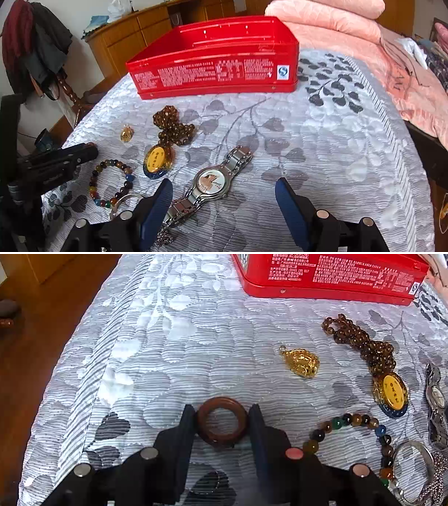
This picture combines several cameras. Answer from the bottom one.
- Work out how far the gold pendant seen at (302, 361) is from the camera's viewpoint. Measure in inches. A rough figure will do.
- About 6 in.
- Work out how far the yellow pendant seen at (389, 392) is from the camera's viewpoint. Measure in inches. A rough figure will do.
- About 5 in.
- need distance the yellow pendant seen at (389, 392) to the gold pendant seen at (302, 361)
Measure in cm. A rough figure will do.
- I'd say 8 cm.
